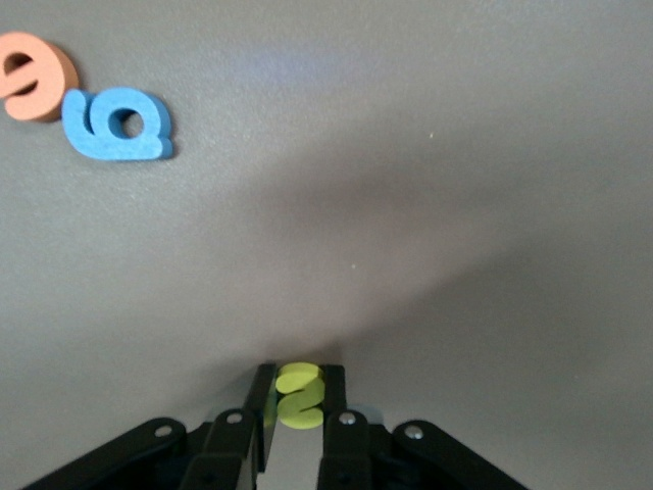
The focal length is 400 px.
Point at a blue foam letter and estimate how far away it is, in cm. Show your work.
Position in the image: (92, 117)
Edge pixels: (63, 125), (169, 123)
Span in the image = sqrt((169 - 63)^2 + (125 - 123)^2) = 106 px
Real span: about 3.5 cm
Distance = focal length * real span / span in the image = 400 * 3.5 / 106 = 13.2 cm
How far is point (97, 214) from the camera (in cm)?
14.6
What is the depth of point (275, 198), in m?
0.146
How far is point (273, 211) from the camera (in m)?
0.147
